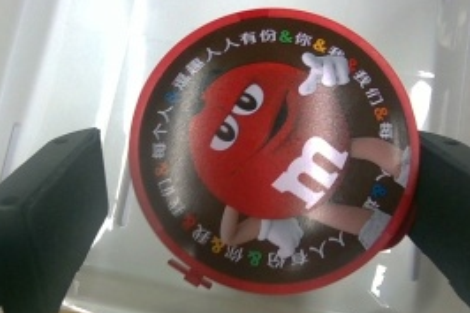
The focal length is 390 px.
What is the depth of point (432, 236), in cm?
8.3
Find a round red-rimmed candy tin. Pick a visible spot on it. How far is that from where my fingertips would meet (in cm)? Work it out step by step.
Where the fingertips would meet: at (258, 169), depth: about 11.2 cm
Round red-rimmed candy tin: at (274, 142), depth: about 8.3 cm
Ahead = object depth - fingertip depth = 8.3 - 11.2 = -2.9 cm
Right of the fingertips: about 0.1 cm
Down from the fingertips: about -0.6 cm
Distance = sqrt(ahead^2 + right^2 + down^2) = sqrt((-2.9)^2 + 0.1^2 + (-0.6)^2) = 3.0 cm
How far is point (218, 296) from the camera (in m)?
0.15
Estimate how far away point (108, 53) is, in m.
0.17
